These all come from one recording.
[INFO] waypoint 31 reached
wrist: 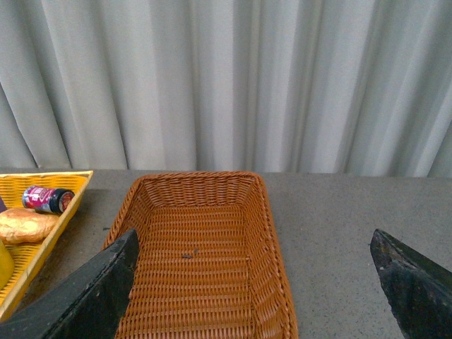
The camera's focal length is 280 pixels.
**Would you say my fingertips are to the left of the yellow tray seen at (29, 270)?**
No

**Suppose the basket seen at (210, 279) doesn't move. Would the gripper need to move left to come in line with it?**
Yes

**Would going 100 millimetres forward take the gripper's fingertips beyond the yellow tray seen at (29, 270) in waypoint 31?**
No

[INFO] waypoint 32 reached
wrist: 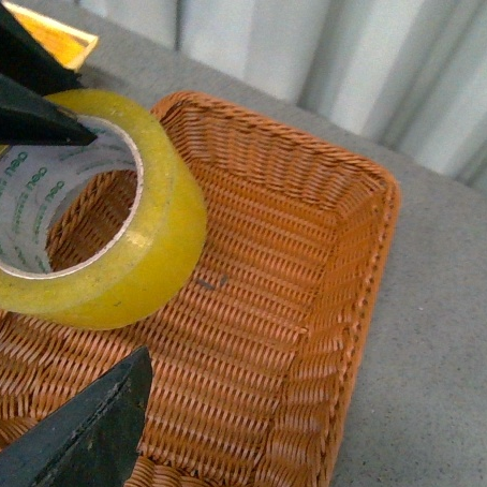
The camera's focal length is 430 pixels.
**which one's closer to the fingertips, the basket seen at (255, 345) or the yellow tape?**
The yellow tape

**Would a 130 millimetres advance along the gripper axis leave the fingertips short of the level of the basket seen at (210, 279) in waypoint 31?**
Yes

